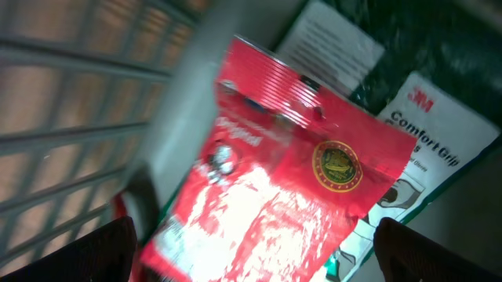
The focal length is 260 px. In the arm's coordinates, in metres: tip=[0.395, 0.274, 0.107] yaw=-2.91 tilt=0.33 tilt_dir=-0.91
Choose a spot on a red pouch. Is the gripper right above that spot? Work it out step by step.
Red pouch: pixel (275, 180)
Spot straight below the gripper: (263, 188)
Offset right in the picture ≈ 0.006 m
Offset up in the picture ≈ 0.006 m
Picture right, in the arm's axes = (cos(yaw), sin(yaw)) = (cos(-2.91), sin(-2.91)) = (-0.973, -0.230)
Picture up, in the arm's axes = (-sin(yaw), cos(yaw)) = (0.230, -0.973)
Move = offset right * picture right + offset up * picture up = 0.006 * (-0.973, -0.230) + 0.006 * (0.230, -0.973) = (-0.004, -0.007) m
Target = tip + move = (0.395, 0.274) + (-0.004, -0.007) = (0.391, 0.267) m
Length of the move = sqrt((-0.004)^2 + (-0.007)^2) = 0.008 m
Lined up (within 0.02 m)? 0.008 < 0.02, so yes
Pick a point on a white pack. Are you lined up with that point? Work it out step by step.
White pack: pixel (423, 149)
Spot straight below the gripper: (263, 188)
Offset right in the picture ≈ 0.092 m
Offset up in the picture ≈ 0.021 m
Picture right, in the arm's axes = (cos(yaw), sin(yaw)) = (cos(-2.91), sin(-2.91)) = (-0.973, -0.230)
Picture up, in the arm's axes = (-sin(yaw), cos(yaw)) = (0.230, -0.973)
Move = offset right * picture right + offset up * picture up = 0.092 * (-0.973, -0.230) + 0.021 * (0.230, -0.973) = (-0.085, -0.042) m
Target = tip + move = (0.395, 0.274) + (-0.085, -0.042) = (0.310, 0.232) m
Length of the move = sqrt((-0.085)^2 + (-0.042)^2) = 0.095 m
Lined up (within 0.02 m)? 0.095 >= 0.02, so no
